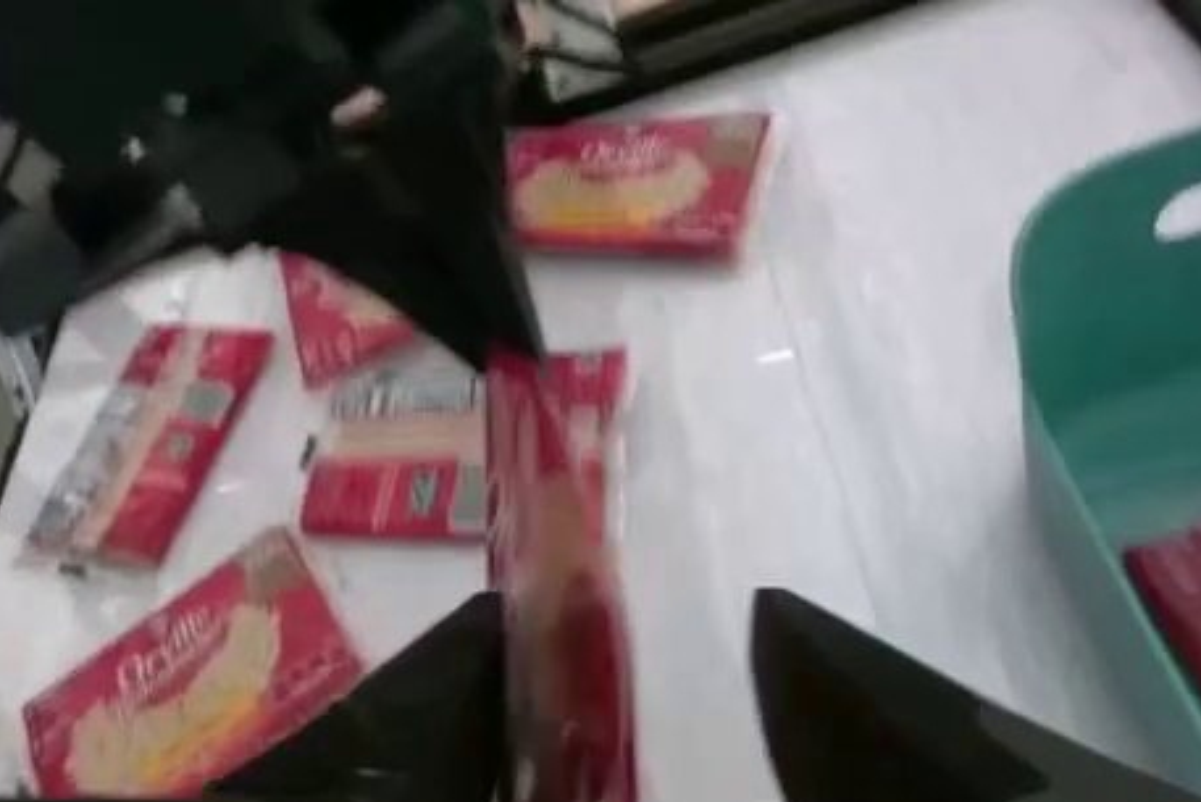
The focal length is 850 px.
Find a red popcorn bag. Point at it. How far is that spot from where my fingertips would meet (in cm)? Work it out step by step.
Where the fingertips would meet: at (625, 624), depth ≈ 10.9 cm
Red popcorn bag: at (132, 477), depth ≈ 48.9 cm
Ahead = object depth - fingertip depth = 48.9 - 10.9 = 38.0 cm
Right of the fingertips ≈ -24.8 cm
Down from the fingertips ≈ -2.0 cm
Distance = sqrt(ahead^2 + right^2 + down^2) = sqrt(38.0^2 + (-24.8)^2 + (-2.0)^2) = 45.4 cm
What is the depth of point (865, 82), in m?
0.48
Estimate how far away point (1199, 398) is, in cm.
32.5
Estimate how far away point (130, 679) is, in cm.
41.1
